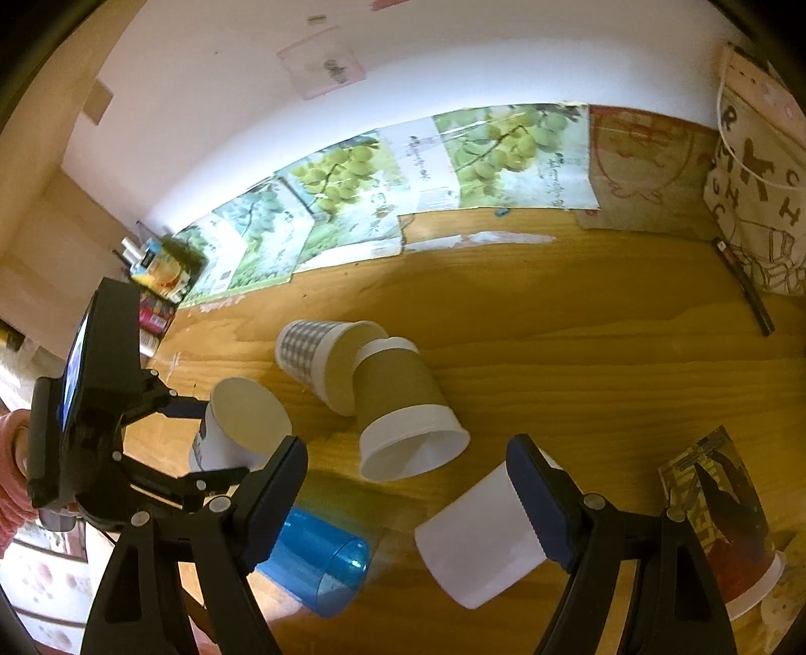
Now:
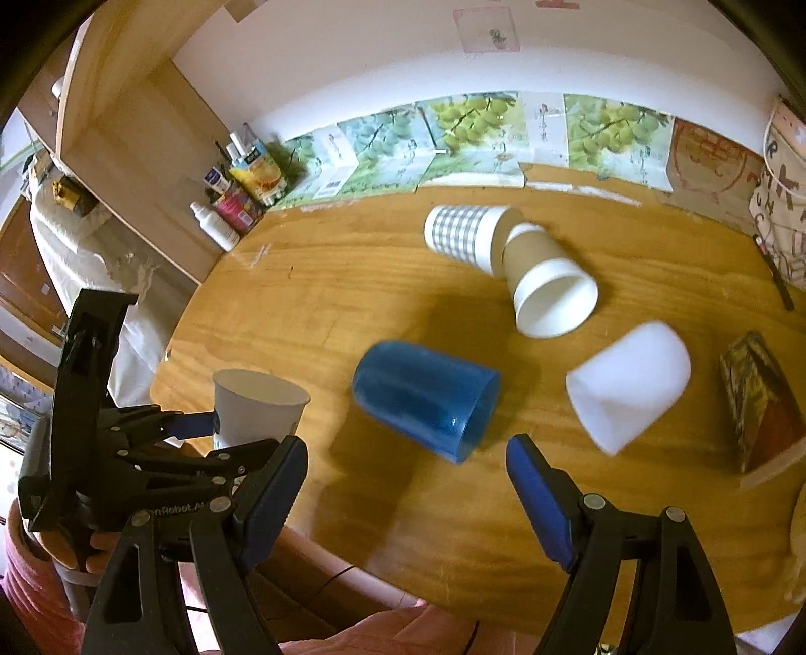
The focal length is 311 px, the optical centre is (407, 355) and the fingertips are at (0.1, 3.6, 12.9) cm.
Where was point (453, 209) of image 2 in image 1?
[300, 327]
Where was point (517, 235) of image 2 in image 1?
[363, 360]
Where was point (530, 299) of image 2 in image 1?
[373, 457]
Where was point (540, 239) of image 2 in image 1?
[394, 360]
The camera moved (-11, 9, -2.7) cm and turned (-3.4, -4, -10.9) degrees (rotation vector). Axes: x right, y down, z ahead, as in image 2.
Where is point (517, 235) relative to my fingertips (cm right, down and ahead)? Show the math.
Match in image 1: (363, 360)
Lens distortion: too large to triangulate
Estimated depth ≈ 23.7 cm
Right of the camera ≈ 9.2 cm
Down from the camera ≈ -10.2 cm
Offset = (right, down, depth) - fingertips = (9.2, -10.2, 23.7) - (0.1, 3.6, 12.9) = (9.1, -13.8, 10.8) cm
Between the fingers? no
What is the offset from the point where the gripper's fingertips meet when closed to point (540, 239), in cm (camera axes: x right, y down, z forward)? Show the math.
Match in image 1: (394, 360)
Lens distortion: too large to triangulate
Estimated depth ≈ 22.3 cm
Right of the camera ≈ 10.7 cm
Down from the camera ≈ -9.4 cm
Offset = (right, down, depth) - fingertips = (10.7, -9.4, 22.3) - (0.1, 3.6, 12.9) = (10.6, -13.0, 9.4) cm
Between the fingers? no
